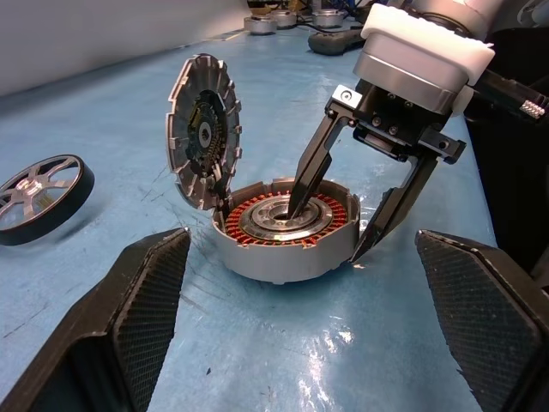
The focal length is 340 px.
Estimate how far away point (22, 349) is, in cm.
17.6
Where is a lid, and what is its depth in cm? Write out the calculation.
Position in the image: (202, 124)
Endpoints: (204, 54), (204, 209)
Apparent size = 209 − 54 = 155 px
Physical size ≈ 8.1 cm
Depth = focal length × physical size ÷ apparent size = 340 × 8.1 ÷ 155 = 17.8 cm
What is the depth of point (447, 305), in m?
0.088
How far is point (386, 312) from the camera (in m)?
0.186
